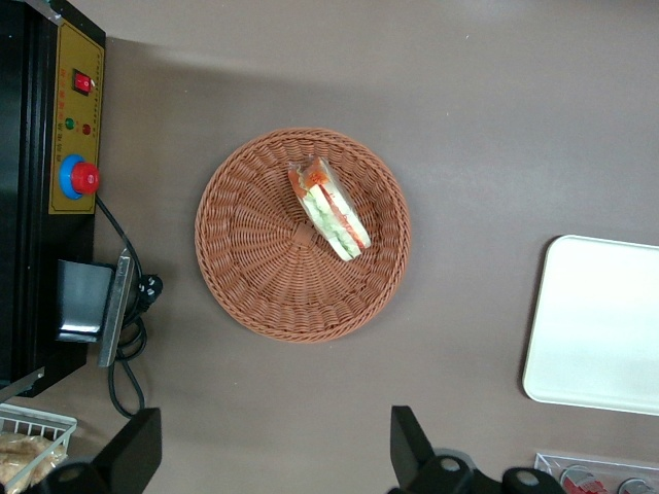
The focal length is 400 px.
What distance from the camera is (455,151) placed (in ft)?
1.920

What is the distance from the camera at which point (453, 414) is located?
2.049ft

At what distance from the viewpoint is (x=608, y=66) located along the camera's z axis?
0.578 metres

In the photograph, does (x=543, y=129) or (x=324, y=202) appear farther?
(x=543, y=129)

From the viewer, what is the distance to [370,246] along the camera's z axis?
0.582 m

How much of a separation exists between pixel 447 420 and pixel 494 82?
1.693ft

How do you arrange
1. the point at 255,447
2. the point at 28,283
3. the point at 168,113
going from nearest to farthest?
1. the point at 28,283
2. the point at 168,113
3. the point at 255,447

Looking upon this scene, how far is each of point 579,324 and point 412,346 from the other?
260 mm

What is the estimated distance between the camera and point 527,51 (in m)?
0.574

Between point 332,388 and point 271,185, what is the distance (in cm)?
32.1

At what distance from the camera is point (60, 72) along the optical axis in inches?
18.11

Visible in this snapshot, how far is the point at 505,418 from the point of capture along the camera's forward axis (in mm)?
627

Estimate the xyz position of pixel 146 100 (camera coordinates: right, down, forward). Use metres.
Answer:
(-0.265, -0.217, 0.567)

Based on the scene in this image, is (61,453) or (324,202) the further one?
(61,453)

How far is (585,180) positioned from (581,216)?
2.12 inches

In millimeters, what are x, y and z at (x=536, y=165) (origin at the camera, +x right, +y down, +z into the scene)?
(304, -129, 590)

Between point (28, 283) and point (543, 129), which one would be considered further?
point (543, 129)

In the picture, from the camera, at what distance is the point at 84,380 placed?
1.995ft

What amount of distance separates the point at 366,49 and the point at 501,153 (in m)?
0.249

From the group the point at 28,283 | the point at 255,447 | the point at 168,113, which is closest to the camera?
the point at 28,283

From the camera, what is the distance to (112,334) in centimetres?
52.2

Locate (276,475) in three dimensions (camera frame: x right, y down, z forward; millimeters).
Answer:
(-88, 354, 629)

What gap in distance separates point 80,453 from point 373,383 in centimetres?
46.9
